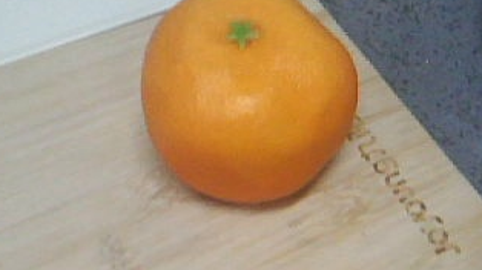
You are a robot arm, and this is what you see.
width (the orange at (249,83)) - 74 millimetres
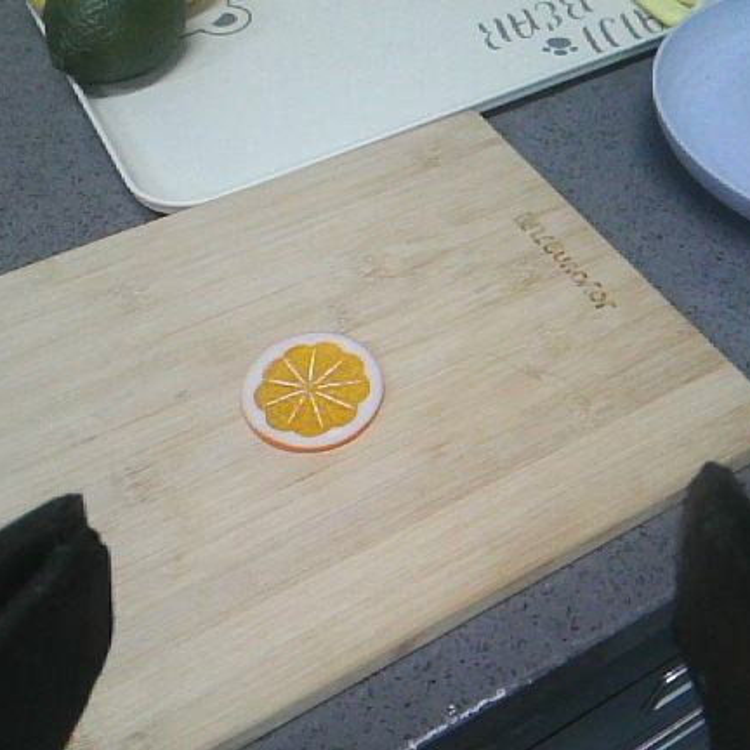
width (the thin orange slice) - 57 millimetres
